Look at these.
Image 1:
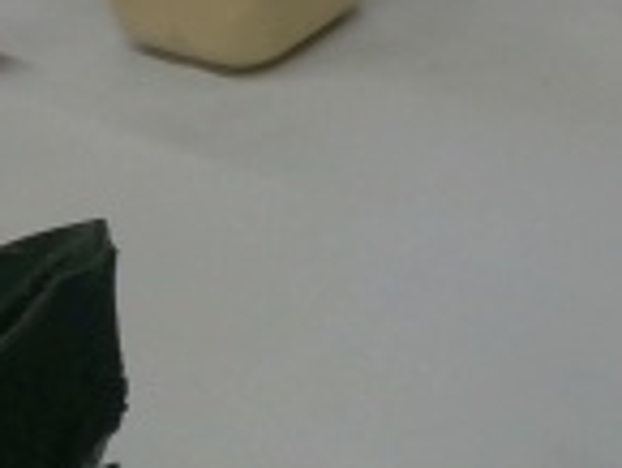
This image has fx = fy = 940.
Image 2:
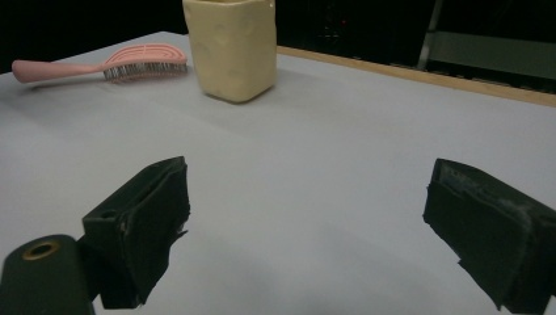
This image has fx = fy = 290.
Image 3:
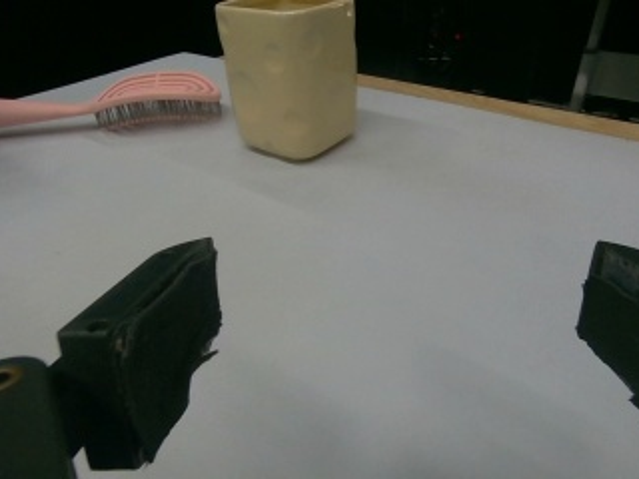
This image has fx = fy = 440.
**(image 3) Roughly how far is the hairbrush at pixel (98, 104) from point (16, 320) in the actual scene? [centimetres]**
~25.3 cm

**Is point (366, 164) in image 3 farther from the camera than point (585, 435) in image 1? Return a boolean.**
True

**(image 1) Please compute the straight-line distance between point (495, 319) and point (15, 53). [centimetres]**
~25.7 cm

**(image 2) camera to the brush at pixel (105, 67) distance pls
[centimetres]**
~39.5 cm

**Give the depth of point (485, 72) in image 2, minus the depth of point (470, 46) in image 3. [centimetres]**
-29.4 cm

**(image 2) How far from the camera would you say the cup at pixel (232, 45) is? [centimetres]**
~29.8 cm

